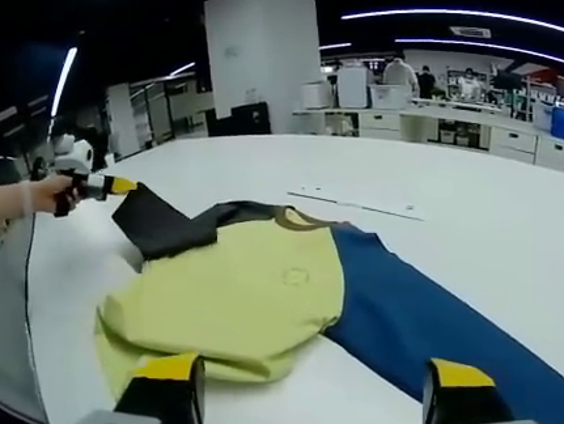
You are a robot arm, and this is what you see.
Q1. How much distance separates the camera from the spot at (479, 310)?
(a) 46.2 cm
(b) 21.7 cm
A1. b

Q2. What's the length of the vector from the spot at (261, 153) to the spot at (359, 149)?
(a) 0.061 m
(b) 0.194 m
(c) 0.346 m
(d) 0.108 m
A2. c

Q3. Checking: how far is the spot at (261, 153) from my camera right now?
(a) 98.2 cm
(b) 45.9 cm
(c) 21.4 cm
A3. a

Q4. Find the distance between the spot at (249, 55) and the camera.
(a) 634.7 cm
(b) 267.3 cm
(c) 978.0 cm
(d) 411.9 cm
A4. b

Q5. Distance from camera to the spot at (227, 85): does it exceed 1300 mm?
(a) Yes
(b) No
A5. a

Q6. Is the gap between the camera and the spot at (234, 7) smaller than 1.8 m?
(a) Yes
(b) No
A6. b

